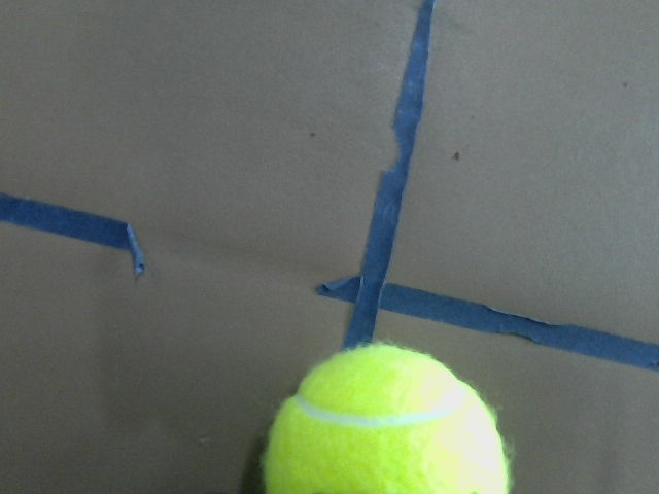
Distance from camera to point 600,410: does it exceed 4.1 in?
yes
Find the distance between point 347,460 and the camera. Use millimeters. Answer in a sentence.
From where the picture was taken, point 347,460 is about 115 mm away.
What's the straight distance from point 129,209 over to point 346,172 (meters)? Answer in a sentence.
The straight-line distance between point 129,209 and point 346,172 is 0.081 m.
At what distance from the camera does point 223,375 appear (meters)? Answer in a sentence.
Measured from the camera, point 223,375 is 0.172 m away.
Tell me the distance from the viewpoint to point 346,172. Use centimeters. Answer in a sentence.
Point 346,172 sits 17.9 cm from the camera.
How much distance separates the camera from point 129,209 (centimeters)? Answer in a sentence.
Along the camera's viewing axis, point 129,209 is 17.4 cm out.
